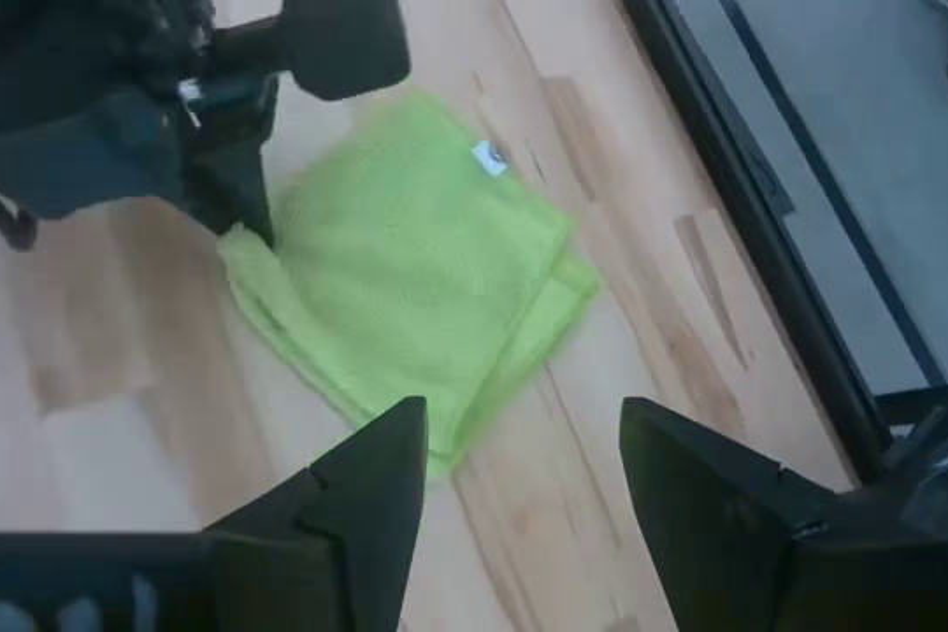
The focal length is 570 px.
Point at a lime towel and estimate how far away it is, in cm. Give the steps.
Pixel: (416, 295)
Endpoints: (300, 176), (525, 380)
Size in pixels = √((525 - 300)² + (380 - 176)²) = 304 px
Actual size ≈ 16.1 cm
Distance = focal length · actual size / size in pixels = 570 · 16.1 / 304 = 30.2 cm
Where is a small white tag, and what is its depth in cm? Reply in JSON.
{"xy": [487, 151], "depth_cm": 34.2}
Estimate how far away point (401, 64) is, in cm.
18.8
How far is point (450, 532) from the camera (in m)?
0.272
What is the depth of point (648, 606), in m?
0.291
